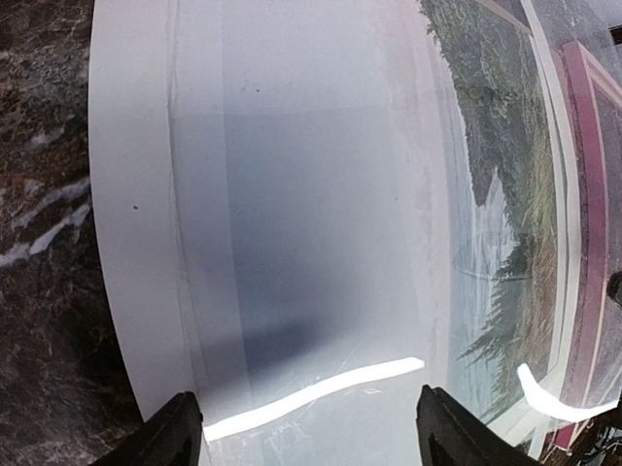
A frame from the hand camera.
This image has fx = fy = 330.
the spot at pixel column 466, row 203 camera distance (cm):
14
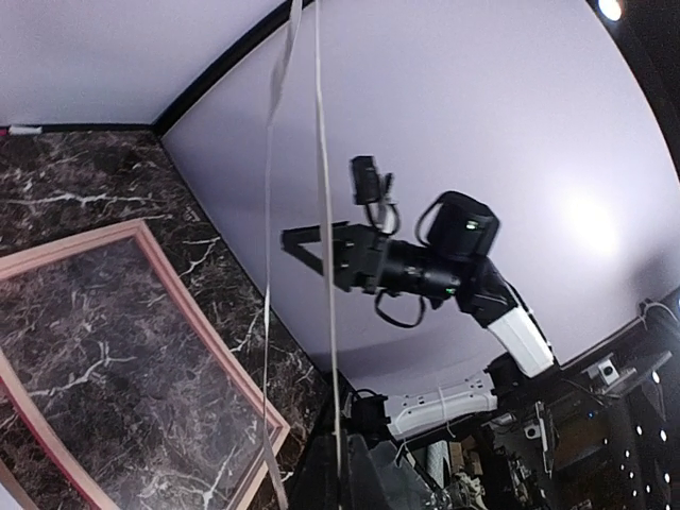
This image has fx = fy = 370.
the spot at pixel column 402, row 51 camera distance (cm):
64
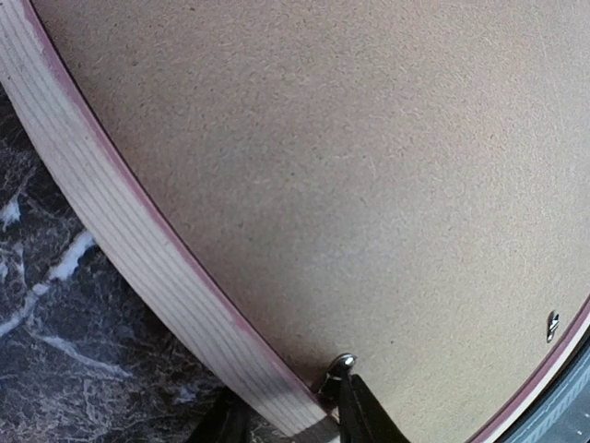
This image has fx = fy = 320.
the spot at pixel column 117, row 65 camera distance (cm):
7
